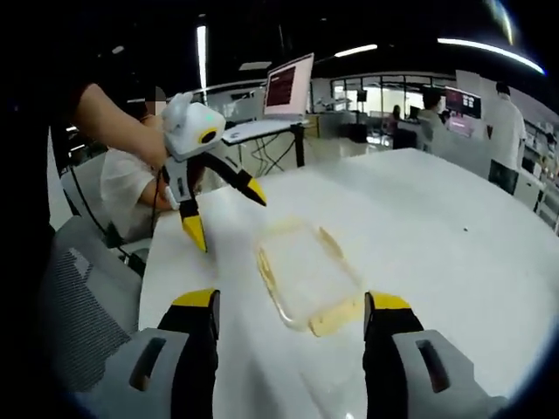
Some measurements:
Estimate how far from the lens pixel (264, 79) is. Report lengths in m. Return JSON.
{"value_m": 4.356}
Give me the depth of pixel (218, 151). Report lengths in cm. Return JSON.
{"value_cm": 25.6}
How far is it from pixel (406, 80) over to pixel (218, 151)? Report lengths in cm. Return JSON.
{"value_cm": 561.1}
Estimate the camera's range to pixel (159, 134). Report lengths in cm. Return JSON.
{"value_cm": 21.3}
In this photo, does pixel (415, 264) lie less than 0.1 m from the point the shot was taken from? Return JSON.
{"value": false}
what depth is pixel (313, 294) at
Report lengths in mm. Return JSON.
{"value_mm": 207}
